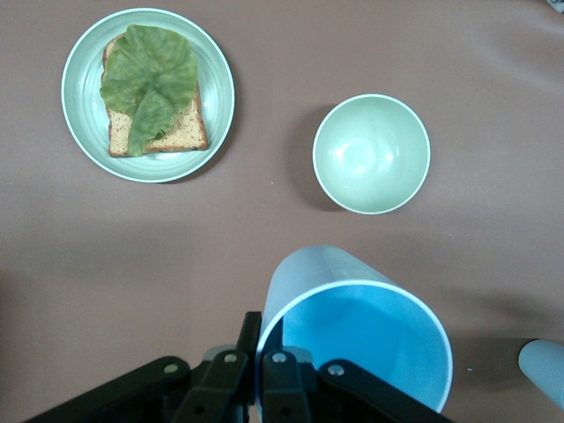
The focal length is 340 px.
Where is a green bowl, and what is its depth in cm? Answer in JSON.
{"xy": [371, 155], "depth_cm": 42.9}
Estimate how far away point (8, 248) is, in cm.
42.6
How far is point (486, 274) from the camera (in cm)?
46.3
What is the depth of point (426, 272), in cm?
45.8
